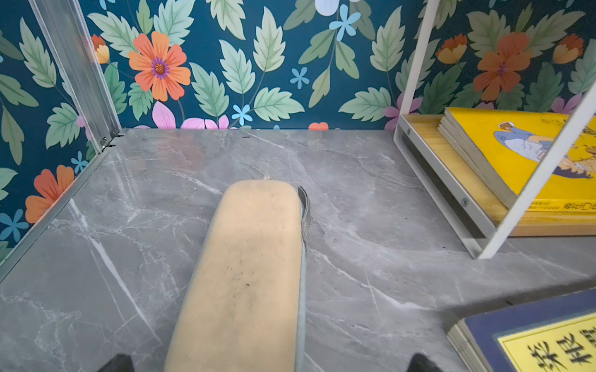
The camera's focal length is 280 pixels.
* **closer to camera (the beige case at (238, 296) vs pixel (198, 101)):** the beige case at (238, 296)
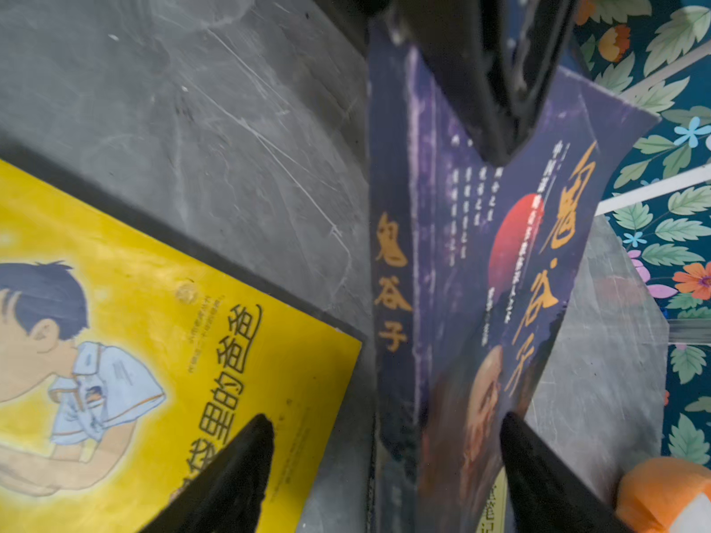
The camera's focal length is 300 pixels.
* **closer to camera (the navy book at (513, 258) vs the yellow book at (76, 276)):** the navy book
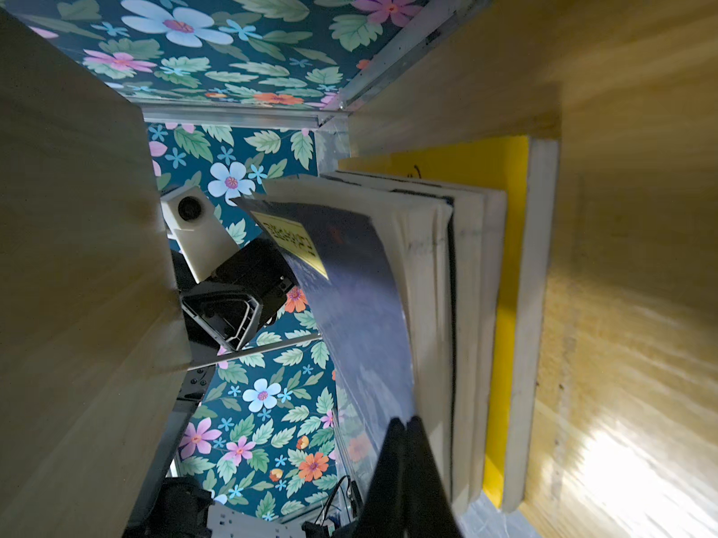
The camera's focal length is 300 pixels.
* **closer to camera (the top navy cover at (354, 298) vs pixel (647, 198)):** pixel (647, 198)
